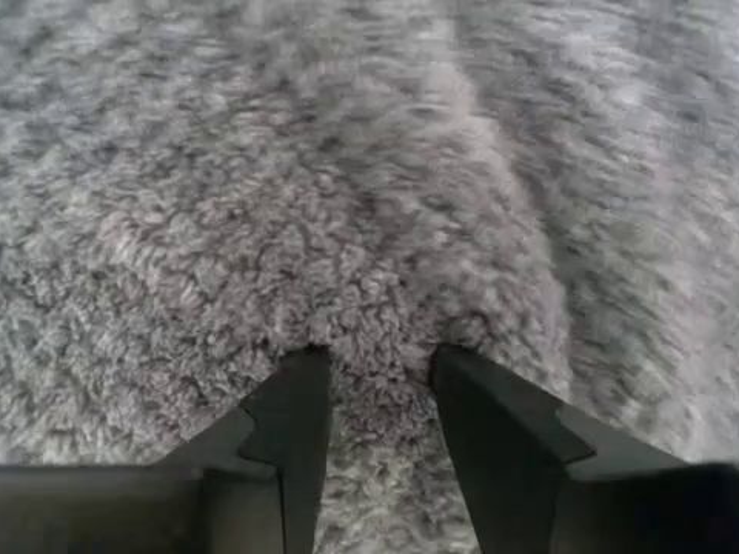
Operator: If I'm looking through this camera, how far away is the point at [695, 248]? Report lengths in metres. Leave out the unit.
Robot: 0.108
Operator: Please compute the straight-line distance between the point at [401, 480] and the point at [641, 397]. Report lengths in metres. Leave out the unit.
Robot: 0.053
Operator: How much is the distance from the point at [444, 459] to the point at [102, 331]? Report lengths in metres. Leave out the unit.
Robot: 0.076
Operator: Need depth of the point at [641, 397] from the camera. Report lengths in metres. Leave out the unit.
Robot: 0.107
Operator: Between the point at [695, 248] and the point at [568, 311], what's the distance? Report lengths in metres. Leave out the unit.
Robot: 0.029
